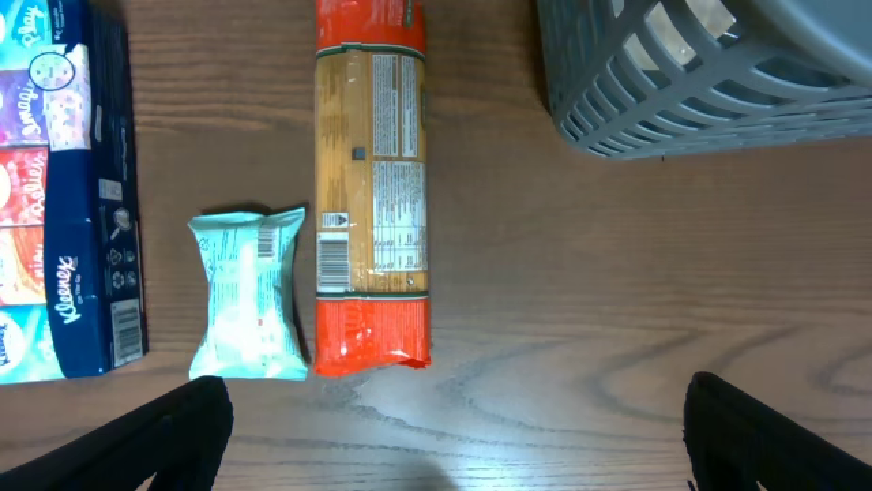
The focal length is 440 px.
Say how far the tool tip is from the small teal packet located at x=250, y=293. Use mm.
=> 259mm.
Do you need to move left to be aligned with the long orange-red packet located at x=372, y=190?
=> Yes.
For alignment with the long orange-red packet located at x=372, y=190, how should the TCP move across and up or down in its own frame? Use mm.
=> 48mm to the left, then 32mm down.
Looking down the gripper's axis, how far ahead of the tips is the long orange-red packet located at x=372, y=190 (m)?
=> 0.233m.
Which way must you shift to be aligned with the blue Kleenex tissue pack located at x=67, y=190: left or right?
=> Left.
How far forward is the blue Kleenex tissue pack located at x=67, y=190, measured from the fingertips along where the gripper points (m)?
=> 0.208m.
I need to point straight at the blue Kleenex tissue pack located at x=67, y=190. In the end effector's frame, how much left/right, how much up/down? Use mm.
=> 249mm to the left, then 23mm down.
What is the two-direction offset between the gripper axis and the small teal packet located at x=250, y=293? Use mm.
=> 135mm to the left, then 98mm down.
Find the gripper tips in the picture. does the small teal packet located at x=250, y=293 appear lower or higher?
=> Higher.
